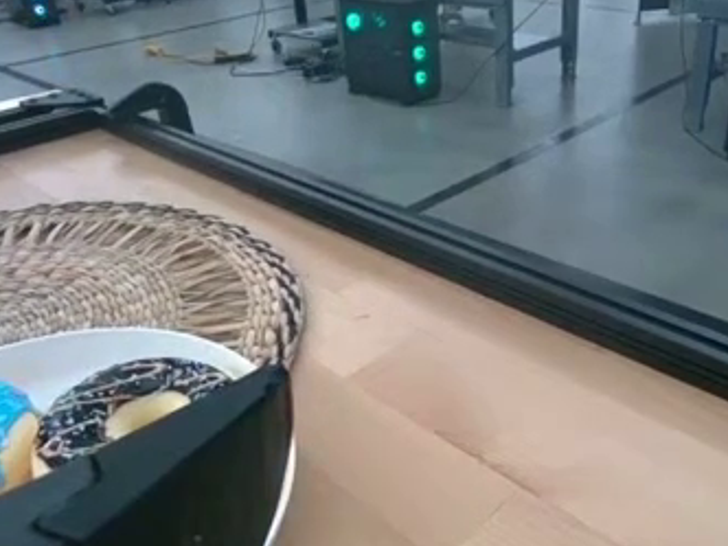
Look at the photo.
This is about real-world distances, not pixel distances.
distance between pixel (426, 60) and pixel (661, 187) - 142.9cm
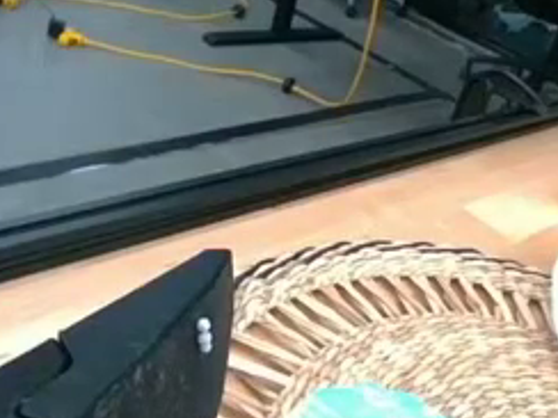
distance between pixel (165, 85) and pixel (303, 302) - 212.9cm
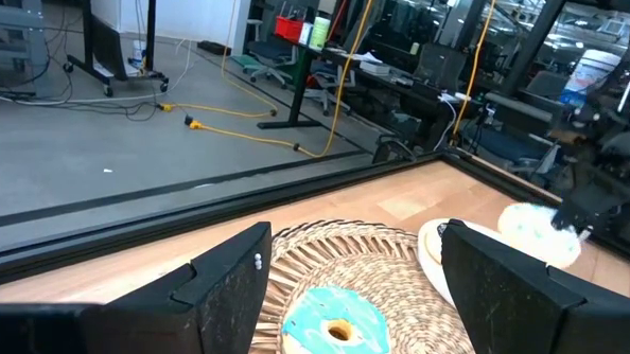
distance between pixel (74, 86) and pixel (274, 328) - 299.3cm
